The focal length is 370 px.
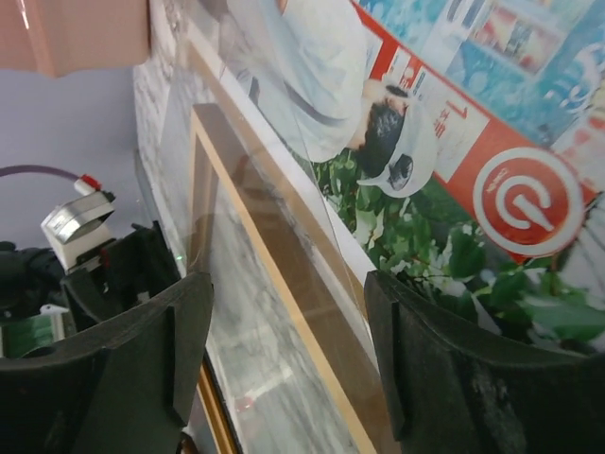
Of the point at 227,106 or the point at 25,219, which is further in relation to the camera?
the point at 25,219

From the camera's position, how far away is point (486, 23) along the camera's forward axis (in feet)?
0.305

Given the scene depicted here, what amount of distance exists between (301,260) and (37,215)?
84.5 centimetres

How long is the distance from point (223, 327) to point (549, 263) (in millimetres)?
374

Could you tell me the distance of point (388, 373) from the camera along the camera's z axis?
11.4 cm

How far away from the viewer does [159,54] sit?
0.428 meters

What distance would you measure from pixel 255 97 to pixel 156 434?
178 mm

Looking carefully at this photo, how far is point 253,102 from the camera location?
0.219m

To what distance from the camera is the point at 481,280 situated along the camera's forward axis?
10.9 cm

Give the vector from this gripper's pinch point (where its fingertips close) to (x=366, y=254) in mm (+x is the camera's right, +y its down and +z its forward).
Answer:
(32, -9, 7)

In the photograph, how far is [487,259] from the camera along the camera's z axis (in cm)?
10.6

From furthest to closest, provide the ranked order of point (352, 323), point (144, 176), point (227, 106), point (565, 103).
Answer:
point (144, 176) → point (227, 106) → point (352, 323) → point (565, 103)

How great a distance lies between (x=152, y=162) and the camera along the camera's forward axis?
620mm

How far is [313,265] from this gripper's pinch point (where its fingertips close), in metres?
0.054

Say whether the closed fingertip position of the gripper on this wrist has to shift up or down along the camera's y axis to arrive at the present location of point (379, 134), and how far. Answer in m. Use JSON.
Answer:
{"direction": "up", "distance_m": 0.054}

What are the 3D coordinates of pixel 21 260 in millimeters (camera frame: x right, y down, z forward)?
(-284, 32, 367)

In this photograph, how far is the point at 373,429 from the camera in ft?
0.517

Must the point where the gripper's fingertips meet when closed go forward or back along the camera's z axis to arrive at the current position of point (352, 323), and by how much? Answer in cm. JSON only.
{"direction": "forward", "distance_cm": 3.3}

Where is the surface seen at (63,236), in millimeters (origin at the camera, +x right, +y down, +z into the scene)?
(-211, 7, 321)

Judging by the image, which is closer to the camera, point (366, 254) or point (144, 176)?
point (366, 254)

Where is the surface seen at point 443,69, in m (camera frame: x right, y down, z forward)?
(0.040, -0.046, 0.106)

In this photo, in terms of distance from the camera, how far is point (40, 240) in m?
0.865

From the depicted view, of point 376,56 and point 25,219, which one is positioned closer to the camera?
point 376,56

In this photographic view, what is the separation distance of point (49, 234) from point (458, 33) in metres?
0.354

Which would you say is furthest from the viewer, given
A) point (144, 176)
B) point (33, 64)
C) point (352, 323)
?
point (144, 176)

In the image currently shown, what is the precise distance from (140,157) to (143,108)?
0.573ft
